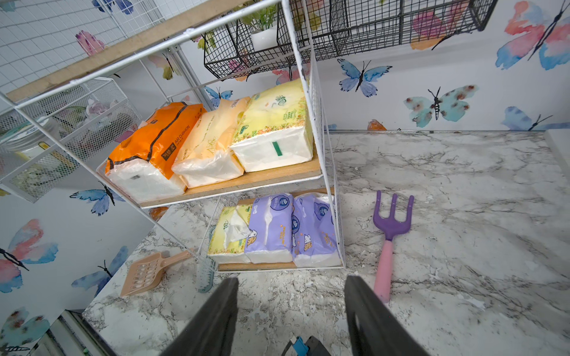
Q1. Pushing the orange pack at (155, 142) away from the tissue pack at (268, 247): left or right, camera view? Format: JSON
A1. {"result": "left"}

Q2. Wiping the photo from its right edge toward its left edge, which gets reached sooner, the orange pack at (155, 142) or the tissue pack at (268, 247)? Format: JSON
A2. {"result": "the tissue pack"}

